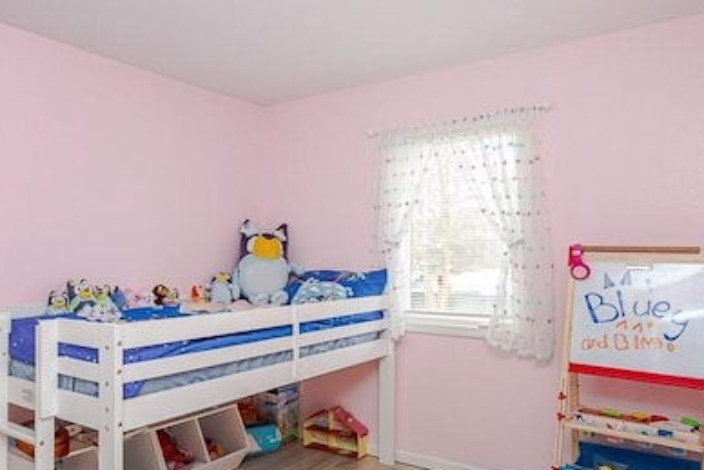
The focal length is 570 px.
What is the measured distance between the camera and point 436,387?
3.42 meters

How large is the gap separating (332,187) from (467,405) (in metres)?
1.62

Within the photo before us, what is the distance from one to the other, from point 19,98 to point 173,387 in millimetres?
1653

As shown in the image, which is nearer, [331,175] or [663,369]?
[663,369]

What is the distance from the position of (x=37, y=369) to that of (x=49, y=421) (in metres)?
0.21

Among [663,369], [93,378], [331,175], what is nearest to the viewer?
[93,378]

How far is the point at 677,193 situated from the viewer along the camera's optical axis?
2.84m

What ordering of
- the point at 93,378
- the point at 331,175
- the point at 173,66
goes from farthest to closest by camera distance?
1. the point at 331,175
2. the point at 173,66
3. the point at 93,378

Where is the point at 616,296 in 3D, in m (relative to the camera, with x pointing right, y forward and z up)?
(1.17, 2.67, -0.28)

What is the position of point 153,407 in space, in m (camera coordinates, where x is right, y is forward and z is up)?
(-0.72, 1.96, -0.63)

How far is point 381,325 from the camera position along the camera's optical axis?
3420mm

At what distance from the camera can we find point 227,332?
2.31 meters

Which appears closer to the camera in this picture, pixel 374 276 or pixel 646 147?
pixel 646 147

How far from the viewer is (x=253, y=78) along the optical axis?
11.6 ft

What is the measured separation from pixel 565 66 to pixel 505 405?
1828mm

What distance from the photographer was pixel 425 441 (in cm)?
344

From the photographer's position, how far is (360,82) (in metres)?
3.70

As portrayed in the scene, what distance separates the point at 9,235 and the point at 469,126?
2494 millimetres

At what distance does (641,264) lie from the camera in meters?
2.64

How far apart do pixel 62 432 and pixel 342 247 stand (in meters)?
2.03

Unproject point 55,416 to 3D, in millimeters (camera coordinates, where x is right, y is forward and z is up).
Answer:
(-1121, 1998, -685)

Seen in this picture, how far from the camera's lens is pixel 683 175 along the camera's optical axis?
9.27ft

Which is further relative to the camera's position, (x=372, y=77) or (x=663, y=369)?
(x=372, y=77)
